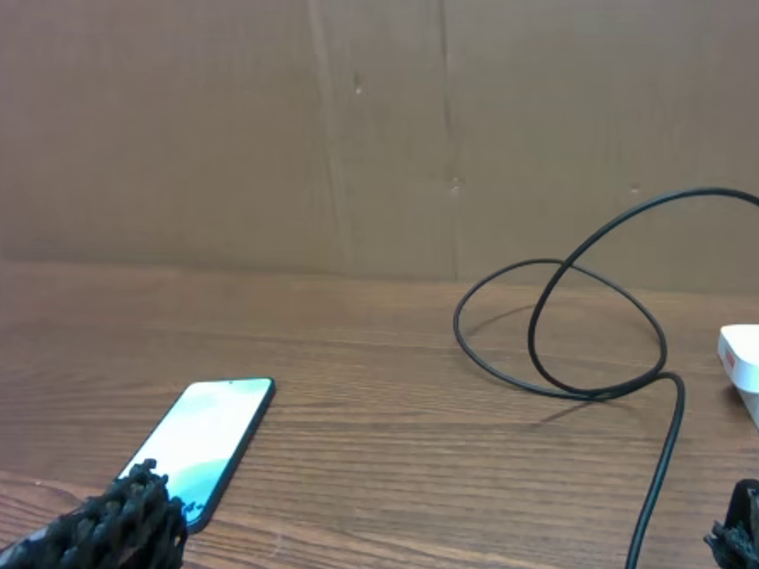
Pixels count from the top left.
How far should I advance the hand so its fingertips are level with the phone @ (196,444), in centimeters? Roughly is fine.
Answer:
24 centimeters
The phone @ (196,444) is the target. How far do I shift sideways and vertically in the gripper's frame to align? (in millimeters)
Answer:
left by 190 millimeters / down by 182 millimeters
